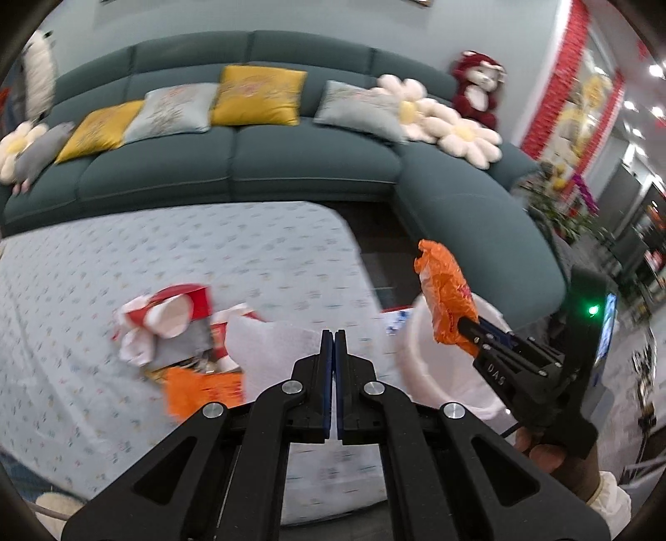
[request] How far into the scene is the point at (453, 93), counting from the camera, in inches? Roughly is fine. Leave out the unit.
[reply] 54
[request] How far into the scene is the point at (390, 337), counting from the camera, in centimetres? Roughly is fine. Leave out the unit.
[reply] 39
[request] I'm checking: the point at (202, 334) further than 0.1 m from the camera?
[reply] yep
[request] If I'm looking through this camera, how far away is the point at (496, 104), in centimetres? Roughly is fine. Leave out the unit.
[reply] 134
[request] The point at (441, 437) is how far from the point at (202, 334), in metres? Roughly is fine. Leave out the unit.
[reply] 0.33
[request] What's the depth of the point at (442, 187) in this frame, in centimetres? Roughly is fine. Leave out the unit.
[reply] 90
